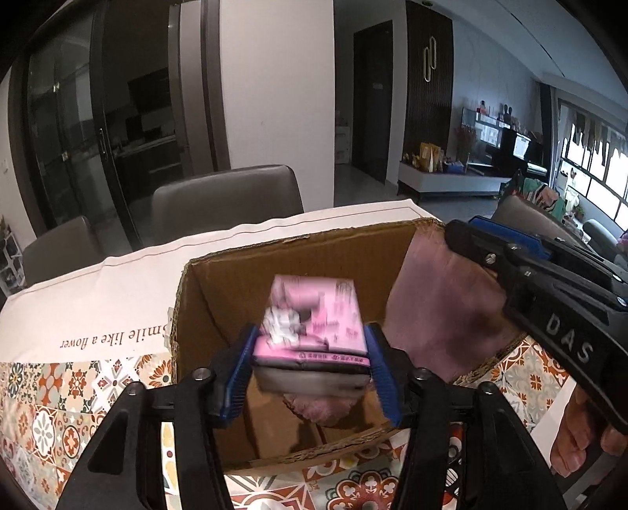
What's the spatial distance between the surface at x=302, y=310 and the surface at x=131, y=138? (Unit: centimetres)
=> 380.6 cm
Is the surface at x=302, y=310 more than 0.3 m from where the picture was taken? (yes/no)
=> no
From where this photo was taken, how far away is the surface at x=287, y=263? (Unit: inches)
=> 7.7 in
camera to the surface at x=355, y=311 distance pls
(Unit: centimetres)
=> 12.5 cm
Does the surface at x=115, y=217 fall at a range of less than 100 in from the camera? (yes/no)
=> yes
